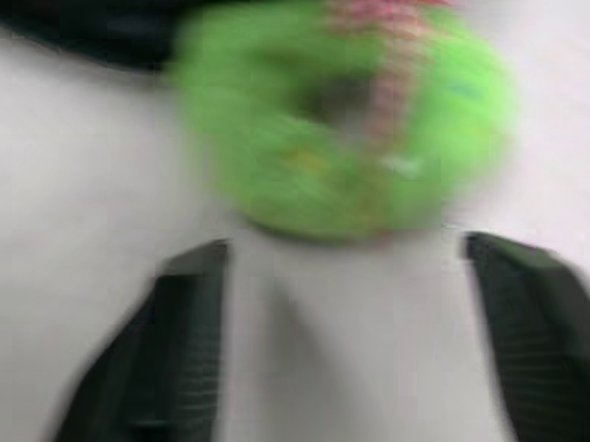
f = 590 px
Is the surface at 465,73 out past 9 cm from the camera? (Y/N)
Y
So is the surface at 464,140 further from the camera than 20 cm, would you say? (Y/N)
N
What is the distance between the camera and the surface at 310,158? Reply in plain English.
Close to 13.0 cm.
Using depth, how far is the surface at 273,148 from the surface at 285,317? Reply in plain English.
Just about 3.7 cm.
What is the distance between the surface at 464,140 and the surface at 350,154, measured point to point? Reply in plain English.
Just about 2.7 cm.
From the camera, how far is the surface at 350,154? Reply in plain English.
Close to 13.1 cm.
